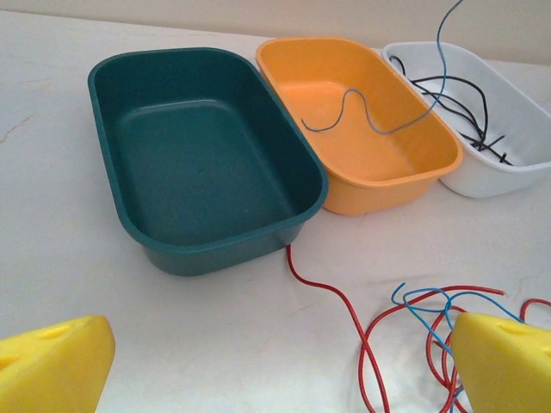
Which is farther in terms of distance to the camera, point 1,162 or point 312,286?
point 1,162

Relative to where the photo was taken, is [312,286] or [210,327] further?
[312,286]

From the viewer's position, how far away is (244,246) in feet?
0.80

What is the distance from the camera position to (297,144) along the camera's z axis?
307mm

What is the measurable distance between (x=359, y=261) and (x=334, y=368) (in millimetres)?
99

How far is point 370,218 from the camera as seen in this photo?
1.137 feet

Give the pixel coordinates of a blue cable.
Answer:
[367,114]

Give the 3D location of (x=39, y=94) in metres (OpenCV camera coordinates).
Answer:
(-0.267, -0.126, 0.377)

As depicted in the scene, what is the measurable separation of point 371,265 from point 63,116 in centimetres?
35.6

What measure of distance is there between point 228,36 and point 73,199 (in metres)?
0.36

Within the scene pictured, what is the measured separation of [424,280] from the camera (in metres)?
0.31

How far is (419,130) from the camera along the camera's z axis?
15.01 inches

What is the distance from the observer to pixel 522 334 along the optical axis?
0.07 m

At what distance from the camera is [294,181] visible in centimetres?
32.4

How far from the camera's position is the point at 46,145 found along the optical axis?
0.34 metres

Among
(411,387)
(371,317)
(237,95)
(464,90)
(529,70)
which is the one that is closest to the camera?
(411,387)

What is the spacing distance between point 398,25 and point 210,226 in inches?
19.63

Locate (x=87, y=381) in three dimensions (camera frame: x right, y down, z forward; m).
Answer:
(-0.047, 0.044, 0.084)
